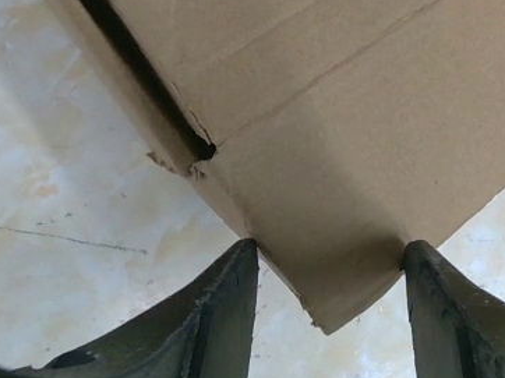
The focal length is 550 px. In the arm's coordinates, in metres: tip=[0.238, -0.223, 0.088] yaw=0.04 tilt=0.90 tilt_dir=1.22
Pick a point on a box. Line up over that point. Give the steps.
Box: pixel (345, 38)
Spot straight below the gripper: (338, 255)
Error right in the picture ≈ 0.000 m
Error up in the picture ≈ 0.058 m
Picture right, in the arm's axes = (cos(yaw), sin(yaw)) = (cos(0.04), sin(0.04)) = (0.999, 0.040)
Picture up, in the arm's axes = (-sin(yaw), cos(yaw)) = (-0.040, 0.999)
Move = error right × picture right + error up × picture up = 0.000 × (0.999, 0.040) + 0.058 × (-0.040, 0.999) = (-0.002, 0.058) m
New position = tip + move = (0.238, -0.223) + (-0.002, 0.058) = (0.236, -0.165) m
Length of the move = √((-0.002)² + 0.058²) = 0.058 m
Lined up before the move (within 0.02 m)? 0.058 ≥ 0.02, so no
